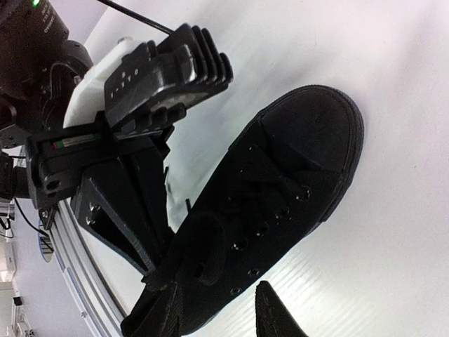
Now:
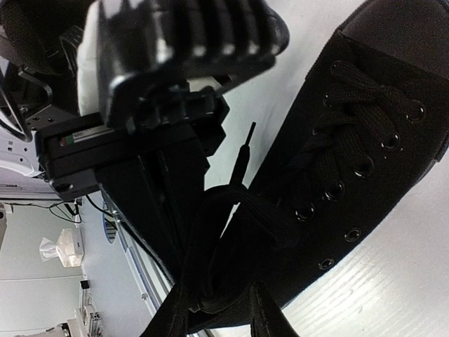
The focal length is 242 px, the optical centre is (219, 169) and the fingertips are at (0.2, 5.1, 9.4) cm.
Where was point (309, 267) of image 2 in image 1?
[223, 293]
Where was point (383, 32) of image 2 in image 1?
[288, 126]
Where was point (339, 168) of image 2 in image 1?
[244, 229]
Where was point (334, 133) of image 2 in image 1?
[243, 203]
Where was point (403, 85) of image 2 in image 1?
[296, 173]
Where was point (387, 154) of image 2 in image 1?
[279, 222]
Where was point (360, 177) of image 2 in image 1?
[259, 235]
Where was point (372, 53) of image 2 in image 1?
[278, 142]
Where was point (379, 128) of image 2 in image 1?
[275, 204]
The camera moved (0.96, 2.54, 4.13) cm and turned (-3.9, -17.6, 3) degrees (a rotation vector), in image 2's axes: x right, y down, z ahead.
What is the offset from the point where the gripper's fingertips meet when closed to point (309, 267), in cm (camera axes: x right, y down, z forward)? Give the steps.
In image 1: (223, 293)
Lens distortion: too large to triangulate
Depth ≈ 10.5 cm
Right of the camera ≈ 4.3 cm
Down from the camera ≈ 4.8 cm
Offset = (right, down, depth) − fingertips = (4.3, 4.8, 10.5) − (0.2, 5.1, 9.4) = (4.1, -0.3, 1.1) cm
Would the fingertips close on that exact spot? maybe
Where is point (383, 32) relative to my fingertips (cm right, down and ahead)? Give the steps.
In image 1: (288, 126)
Lens distortion: too large to triangulate
Depth ≈ 8.3 cm
Right of the camera ≈ 7.7 cm
Down from the camera ≈ -6.4 cm
Offset = (right, down, depth) − fingertips = (7.7, -6.4, 8.3) − (0.2, 5.1, 9.4) = (7.5, -11.5, -1.1) cm
Would the fingertips close on that exact spot? no
